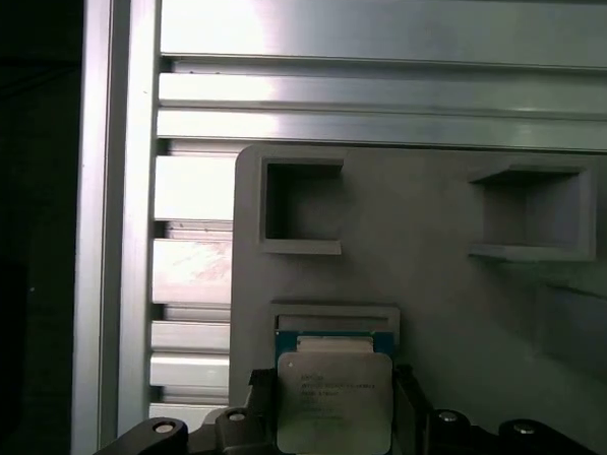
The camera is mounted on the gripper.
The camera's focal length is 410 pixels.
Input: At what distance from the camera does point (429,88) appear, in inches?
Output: Looks like 7.6 in.
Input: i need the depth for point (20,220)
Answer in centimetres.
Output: Approximately 103.4 cm.
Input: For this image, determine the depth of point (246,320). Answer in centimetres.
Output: Roughly 18.8 cm from the viewpoint.
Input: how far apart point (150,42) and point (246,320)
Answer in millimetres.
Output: It comes to 141 mm.
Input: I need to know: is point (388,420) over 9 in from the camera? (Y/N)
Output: N.
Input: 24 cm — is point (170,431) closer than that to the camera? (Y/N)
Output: Y.
